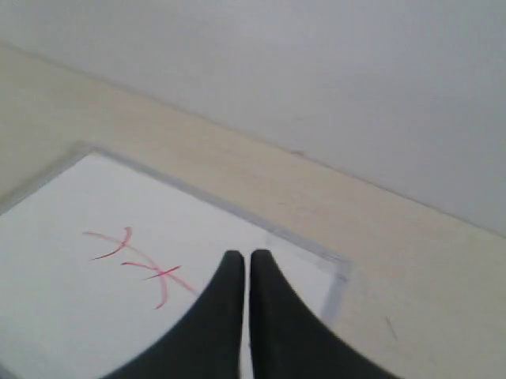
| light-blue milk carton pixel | no light-blue milk carton in view |
| up-down alignment to the whiteboard at (63, 300), tool frame (cm) | 19.0 down |
